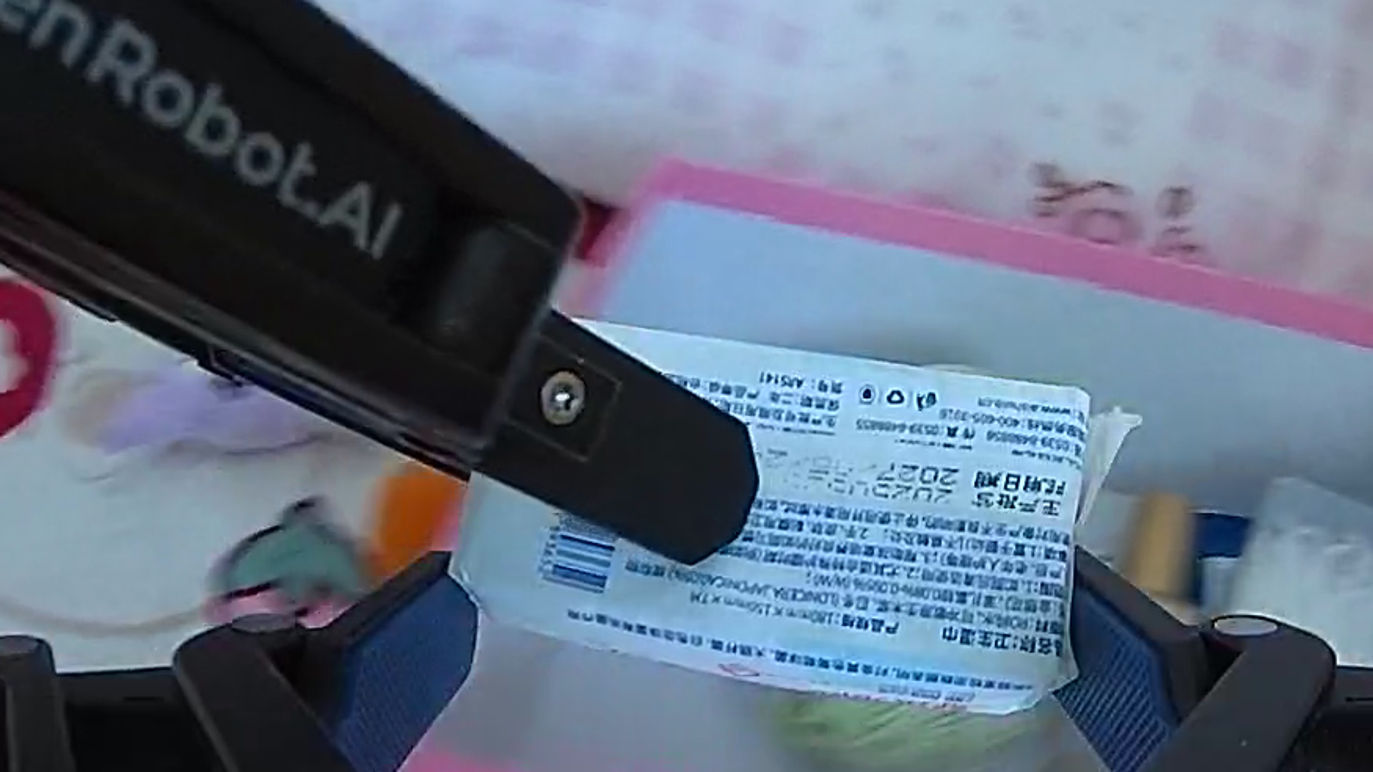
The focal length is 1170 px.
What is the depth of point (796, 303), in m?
0.39
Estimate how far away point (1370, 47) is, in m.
0.38
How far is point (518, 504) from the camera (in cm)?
13.2
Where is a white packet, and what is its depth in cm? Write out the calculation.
Position in the image: (903, 562)
Edge pixels: (764, 682), (814, 353)
Size in the image = sqrt((814 - 764)^2 + (682 - 353)^2) = 333 px
Real size: about 3.9 cm
Depth = focal length * real size / size in the image = 1170 * 3.9 / 333 = 13.7 cm
